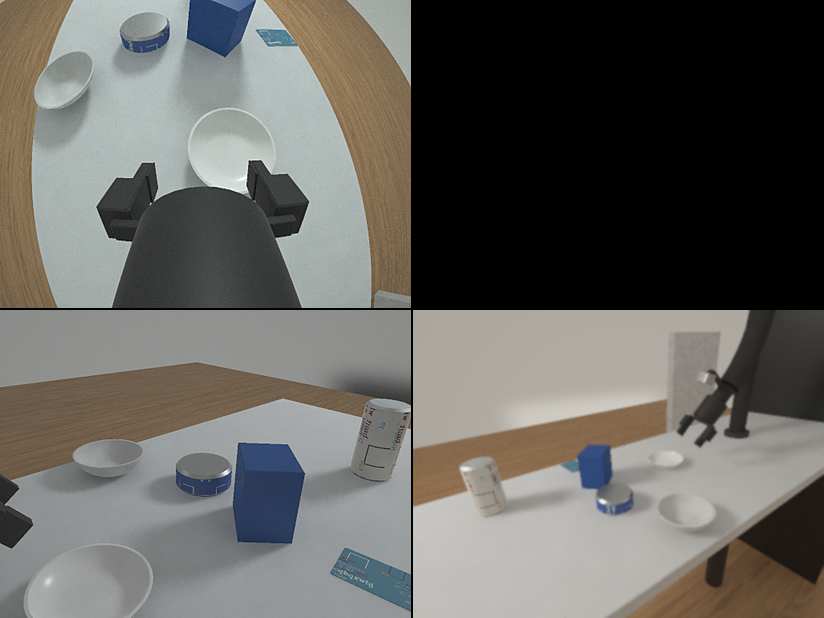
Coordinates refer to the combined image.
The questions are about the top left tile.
Could you check if the block at (218, 23) is closer to the camera than 18 centimeters?
Options: No | Yes
Answer: No
camera to the spot at (290, 157) distance pls
Options: 10.9 centimeters | 16.7 centimeters | 39.5 centimeters | 25.7 centimeters
Answer: 25.7 centimeters
Estimate the distance between the camera and the can at (145, 32).
Options: 25.0 centimeters | 2.3 centimeters | 11.3 centimeters | 5.2 centimeters
Answer: 25.0 centimeters
How far does the camera sit from the bowl at (229, 147)?
Options: 2.8 centimeters | 11.8 centimeters | 5.7 centimeters | 24.5 centimeters
Answer: 24.5 centimeters
What is the distance between the camera and the spot at (318, 214)?
Options: 5.8 centimeters | 23.8 centimeters | 11.8 centimeters
Answer: 23.8 centimeters
Compare the depth of the card at (276, 37) and the spot at (256, 150); which is closer to the camera?
Options: the card at (276, 37) | the spot at (256, 150)
Answer: the spot at (256, 150)
In terms of distance to the camera, which is greater: the spot at (332, 175) or the spot at (360, 144)?
Options: the spot at (332, 175) | the spot at (360, 144)
Answer: the spot at (360, 144)
